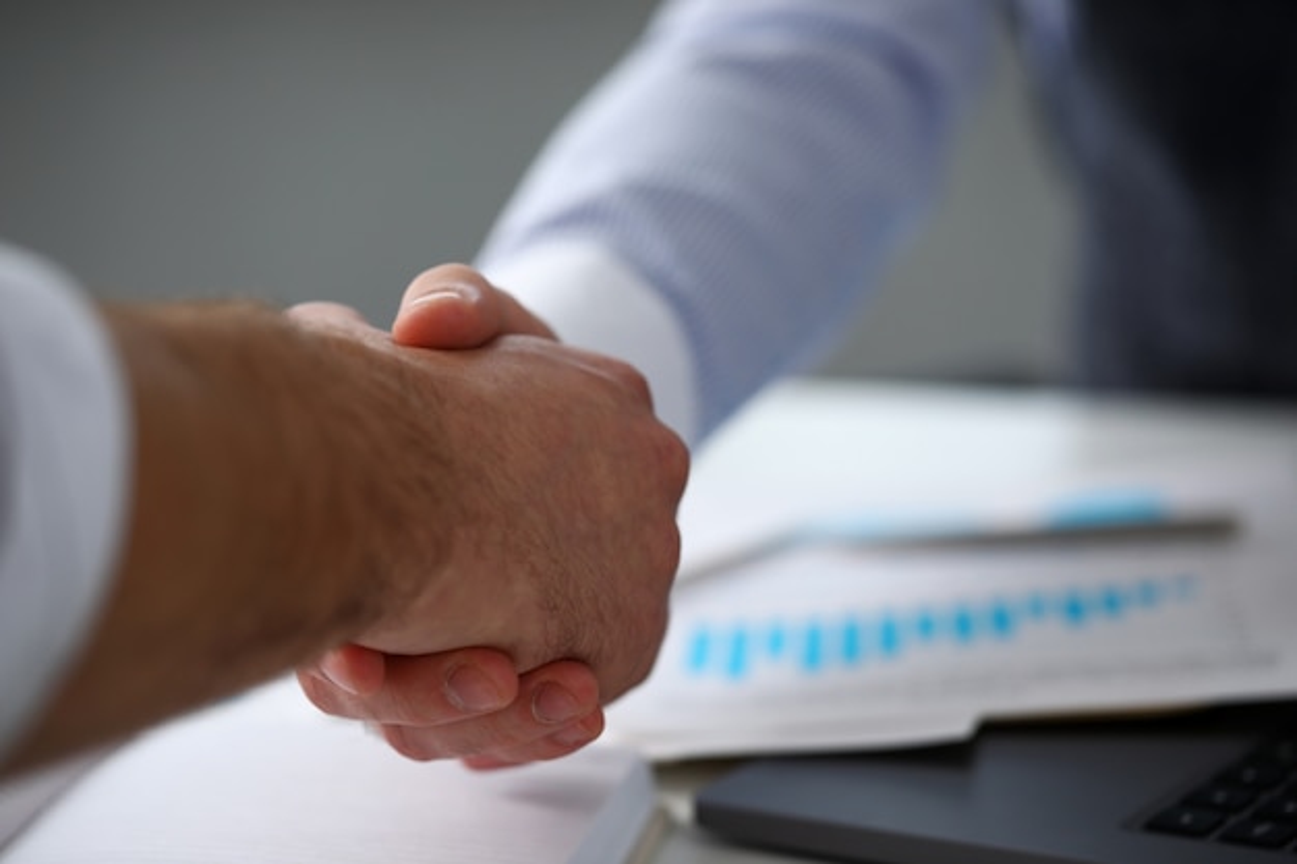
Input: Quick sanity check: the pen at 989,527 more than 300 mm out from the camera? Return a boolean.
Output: True
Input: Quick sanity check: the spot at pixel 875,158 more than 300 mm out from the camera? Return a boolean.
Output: True
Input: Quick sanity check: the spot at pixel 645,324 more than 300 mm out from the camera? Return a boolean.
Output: True
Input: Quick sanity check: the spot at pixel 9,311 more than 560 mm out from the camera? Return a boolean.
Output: False
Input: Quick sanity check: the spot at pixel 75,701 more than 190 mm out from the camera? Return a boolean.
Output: True
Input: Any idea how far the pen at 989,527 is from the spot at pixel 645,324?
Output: 10.2 cm.
